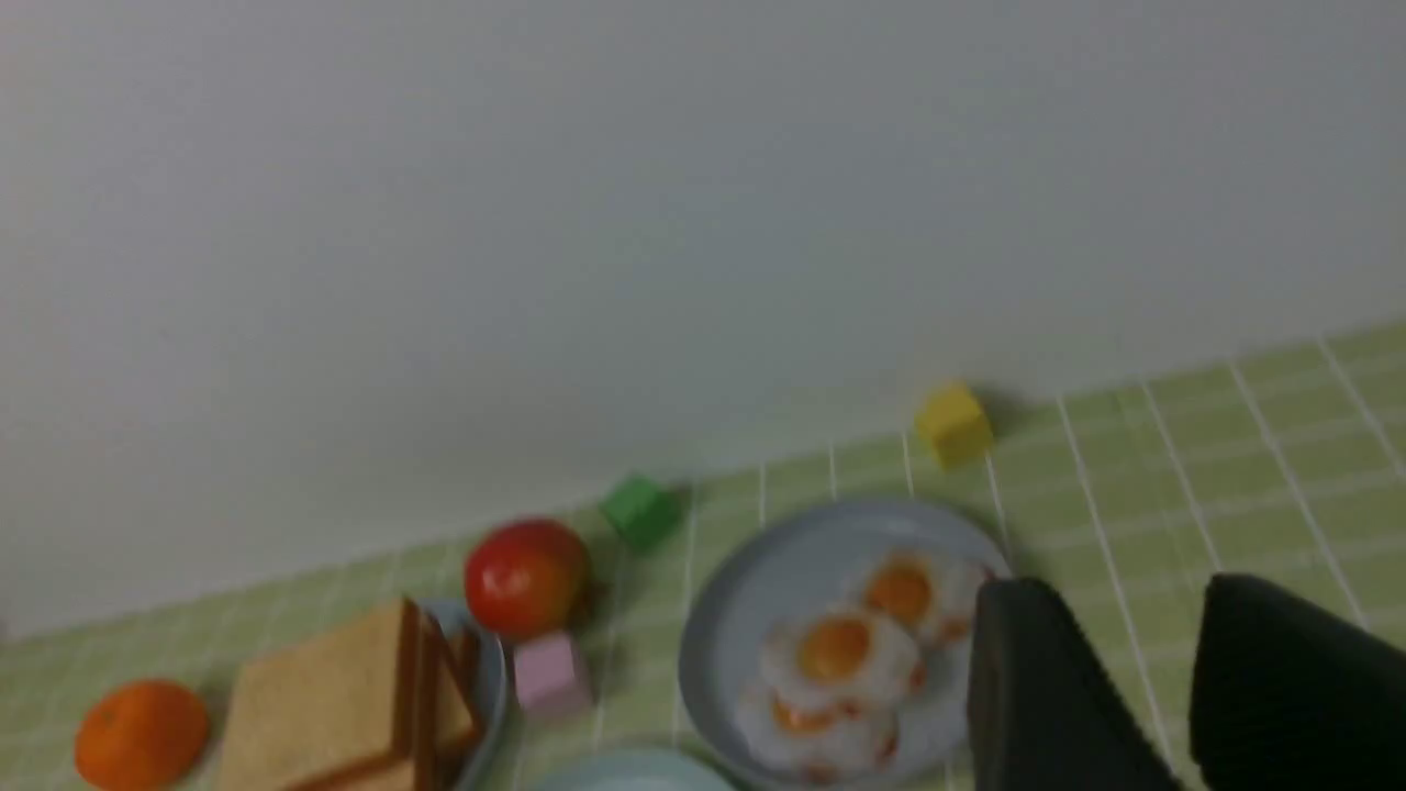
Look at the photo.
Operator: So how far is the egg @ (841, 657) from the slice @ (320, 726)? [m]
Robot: Straight-line distance, the egg @ (841, 657) to the slice @ (320, 726): 0.254 m.
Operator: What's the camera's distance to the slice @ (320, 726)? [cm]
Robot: In this image, the depth of the slice @ (320, 726) is roughly 48.5 cm.
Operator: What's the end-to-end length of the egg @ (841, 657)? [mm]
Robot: The estimate for the length of the egg @ (841, 657) is 75 mm.
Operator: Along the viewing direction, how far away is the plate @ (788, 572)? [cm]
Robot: Measured from the camera, the plate @ (788, 572) is 50.4 cm away.
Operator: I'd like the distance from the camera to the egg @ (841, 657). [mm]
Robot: The egg @ (841, 657) sits 452 mm from the camera.
